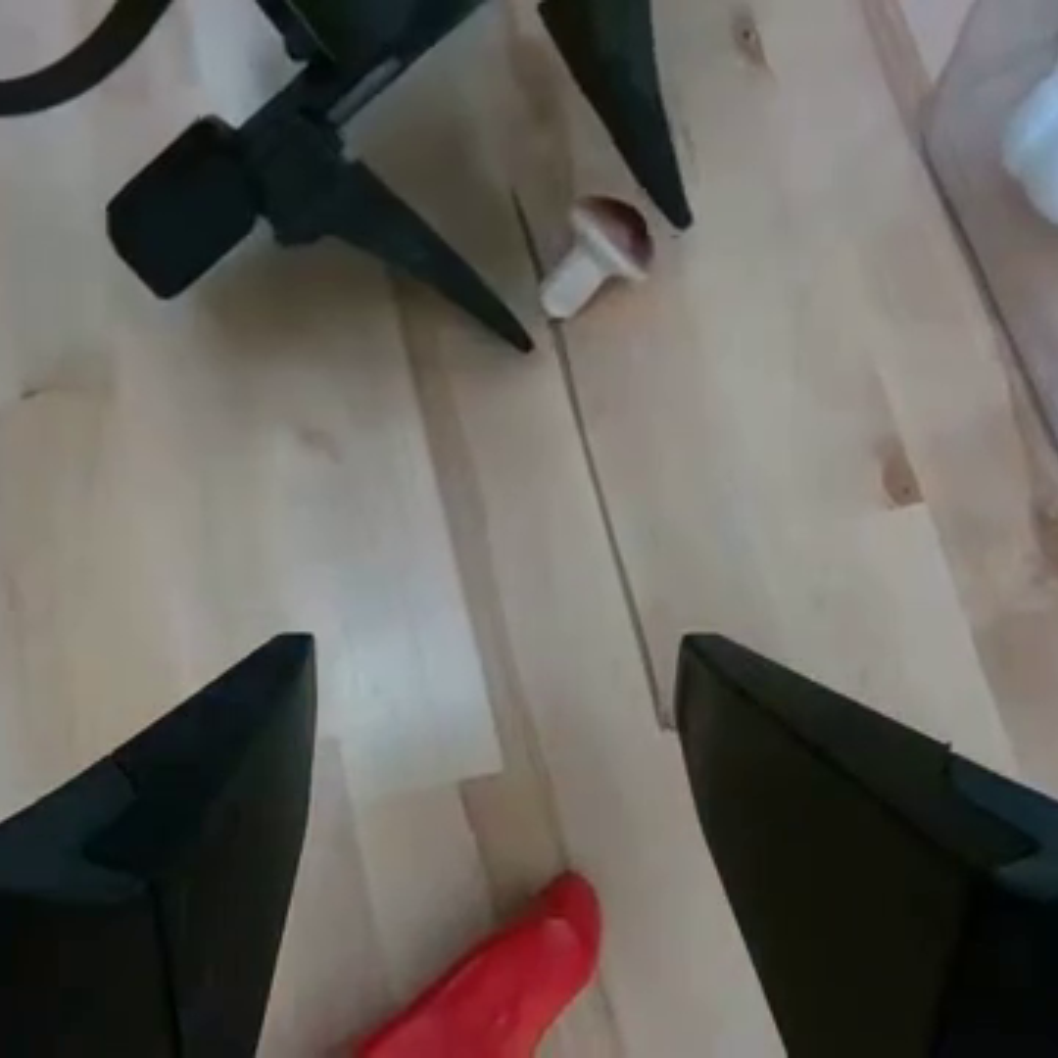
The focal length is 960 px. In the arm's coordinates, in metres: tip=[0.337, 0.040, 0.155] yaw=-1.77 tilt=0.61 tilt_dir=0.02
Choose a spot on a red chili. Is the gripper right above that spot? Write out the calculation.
Red chili: at (480, 985)
Where the gripper would land: (556, 726)
Error right in the picture ≈ -0.019 m
Error up in the picture ≈ -0.062 m
Picture right, in the arm's axes = (cos(yaw), sin(yaw)) = (cos(-1.77), sin(-1.77)) = (-0.198, -0.980)
Picture up, in the arm's axes = (-sin(yaw), cos(yaw)) = (0.980, -0.198)
Move = error right × picture right + error up × picture up = -0.019 × (-0.198, -0.980) + (-0.062) × (0.980, -0.198) = (-0.057, 0.031) m
Target = tip + move = (0.337, 0.040) + (-0.057, 0.031) = (0.280, 0.071) m
Length of the move = √((-0.057)² + 0.031²) = 0.065 m
Lined up (within 0.02 m)? 0.065 ≥ 0.02, so no
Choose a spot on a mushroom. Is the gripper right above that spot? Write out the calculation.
Mushroom: at (598, 251)
Where the gripper would land: (556, 726)
Error right in the picture ≈ 0.016 m
Error up in the picture ≈ 0.128 m
Picture right, in the arm's axes = (cos(yaw), sin(yaw)) = (cos(-1.77), sin(-1.77)) = (-0.198, -0.980)
Picture up, in the arm's axes = (-sin(yaw), cos(yaw)) = (0.980, -0.198)
Move = error right × picture right + error up × picture up = 0.016 × (-0.198, -0.980) + 0.128 × (0.980, -0.198) = (0.122, -0.041) m
Target = tip + move = (0.337, 0.040) + (0.122, -0.041) = (0.459, -0.001) m
Length of the move = √(0.122² + (-0.041)²) = 0.129 m
Lined up (within 0.02 m)? 0.129 ≥ 0.02, so no
